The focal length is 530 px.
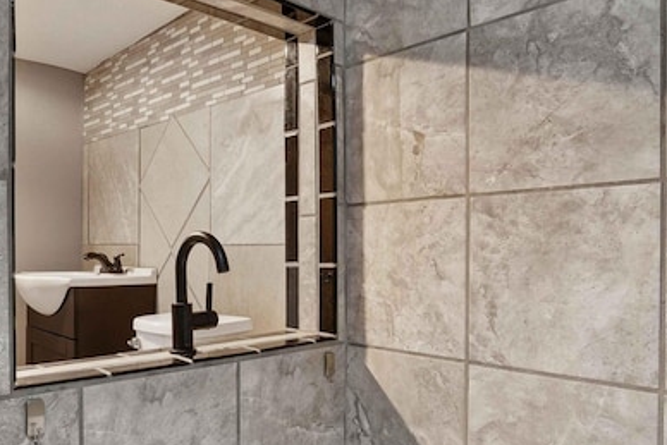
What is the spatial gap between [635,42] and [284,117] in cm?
87

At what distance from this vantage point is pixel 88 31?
2062 mm

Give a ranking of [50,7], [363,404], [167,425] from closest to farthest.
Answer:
1. [167,425]
2. [363,404]
3. [50,7]

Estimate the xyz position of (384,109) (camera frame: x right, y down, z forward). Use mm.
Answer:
(121, -286, 1404)

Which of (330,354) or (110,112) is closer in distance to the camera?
(330,354)

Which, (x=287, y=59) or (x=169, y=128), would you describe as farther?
(x=169, y=128)

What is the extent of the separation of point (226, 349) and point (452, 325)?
20.8 inches

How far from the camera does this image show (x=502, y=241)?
3.87ft

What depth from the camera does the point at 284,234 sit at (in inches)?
61.7

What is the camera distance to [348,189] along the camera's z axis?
1473 millimetres

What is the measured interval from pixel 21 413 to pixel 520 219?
1.03 meters

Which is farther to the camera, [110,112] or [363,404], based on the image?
[110,112]

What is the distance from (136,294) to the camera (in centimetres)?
184

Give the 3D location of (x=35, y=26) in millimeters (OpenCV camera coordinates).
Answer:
(-1136, -745, 1939)

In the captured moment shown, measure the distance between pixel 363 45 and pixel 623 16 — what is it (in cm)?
60

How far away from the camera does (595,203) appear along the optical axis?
107cm

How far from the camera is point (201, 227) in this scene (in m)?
1.90

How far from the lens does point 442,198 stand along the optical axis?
4.19ft

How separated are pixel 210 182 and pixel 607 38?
1.26 metres

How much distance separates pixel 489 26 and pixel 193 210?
1.17 m

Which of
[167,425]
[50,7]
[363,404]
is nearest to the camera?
[167,425]

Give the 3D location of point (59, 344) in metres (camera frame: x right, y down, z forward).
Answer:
(-0.73, 0.33, 1.32)

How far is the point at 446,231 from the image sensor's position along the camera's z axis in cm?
127
